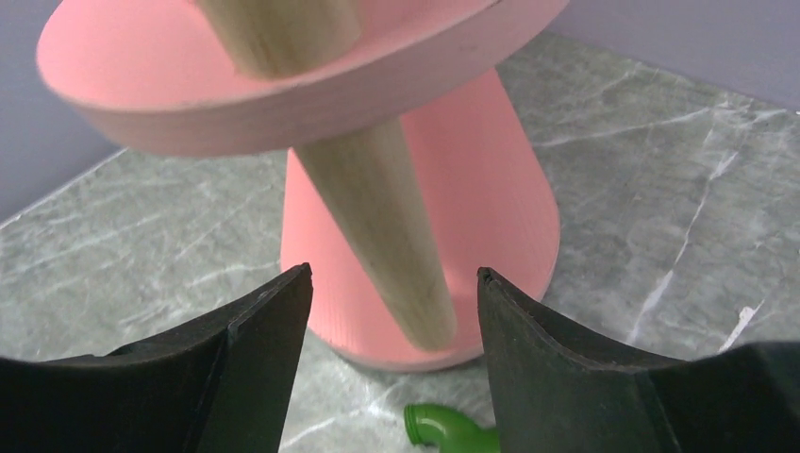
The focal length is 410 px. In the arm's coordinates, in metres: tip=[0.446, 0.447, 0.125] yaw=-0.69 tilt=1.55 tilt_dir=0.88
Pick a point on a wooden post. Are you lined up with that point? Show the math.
Wooden post: at (378, 208)
Going straight down, the gripper lands at: (391, 275)
Gap right in the image ≈ 0.005 m, ignoring height (the point only appears left of the landing spot because of the viewpoint)
Gap up in the image ≈ 0.003 m
Image right, in the arm's axes = (cos(yaw), sin(yaw)) = (cos(-0.69), sin(-0.69)) = (0.771, -0.637)
Image up, in the arm's axes = (-sin(yaw), cos(yaw)) = (0.637, 0.771)
Move = gap right * image right + gap up * image up = 0.005 * (0.771, -0.637) + 0.003 * (0.637, 0.771) = (0.006, -0.001) m
Goal = tip + move = (0.446, 0.447) + (0.006, -0.001) = (0.452, 0.446) m
Distance to move = sqrt(0.006^2 + (-0.001)^2) = 0.006 m
Lined up (within 0.02 m)? 0.006 < 0.02, so yes
